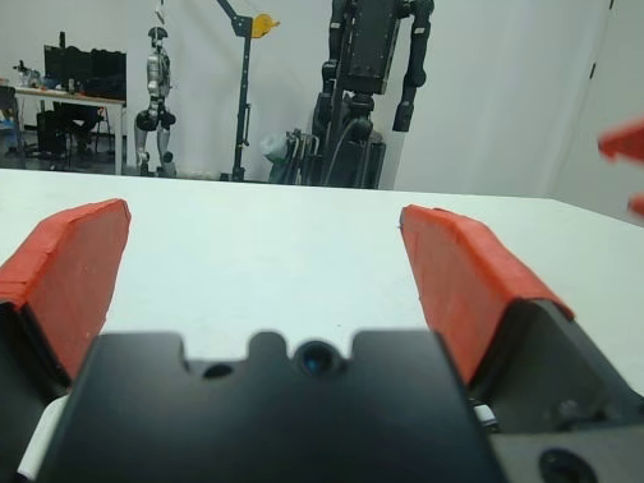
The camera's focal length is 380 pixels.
Relative to the camera, the point at (194, 58) sits at a depth of 2.5 m.
Of the point at (320, 47) and the point at (506, 229), the one nearer the lens is the point at (506, 229).
The point at (308, 77) is at a depth of 2.7 m.
The point at (304, 28) lies at roughly 2.6 m from the camera.
The point at (214, 49) sits 2.5 m from the camera.
The Euclidean distance from the point at (308, 77) to the point at (541, 90) measures 1.4 m.
